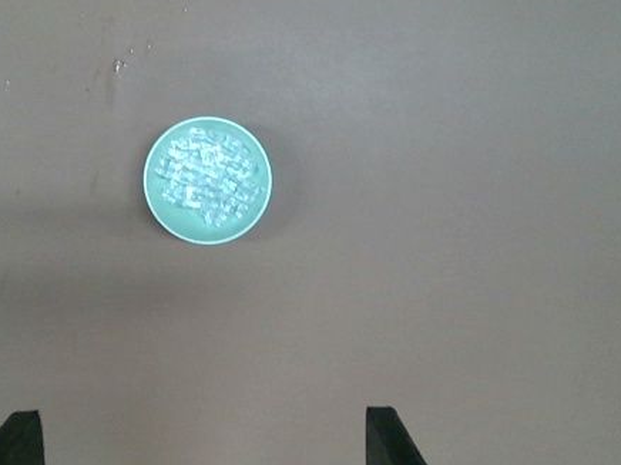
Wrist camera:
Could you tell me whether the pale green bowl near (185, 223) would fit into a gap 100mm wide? no
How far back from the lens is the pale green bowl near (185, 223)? approximately 614mm
